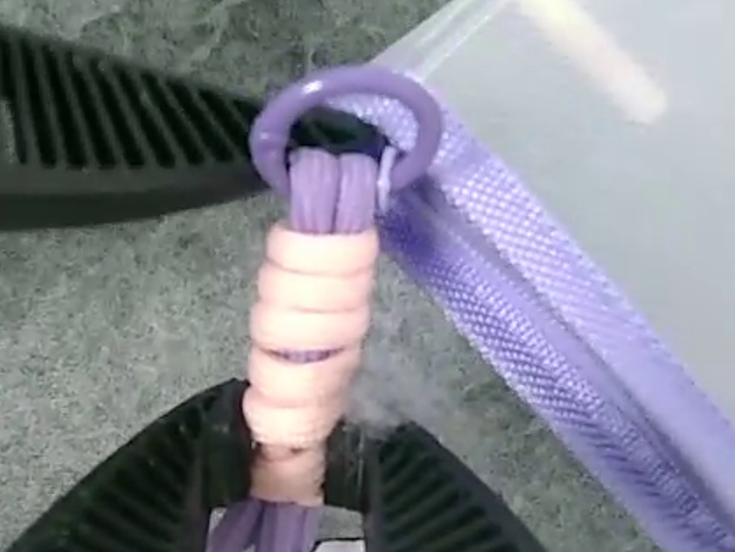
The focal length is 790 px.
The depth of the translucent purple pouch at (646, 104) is 24 centimeters.
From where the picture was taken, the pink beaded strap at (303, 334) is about 11 centimeters away.
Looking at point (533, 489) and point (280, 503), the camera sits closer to point (280, 503).
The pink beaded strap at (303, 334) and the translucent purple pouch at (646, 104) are 17 centimeters apart.
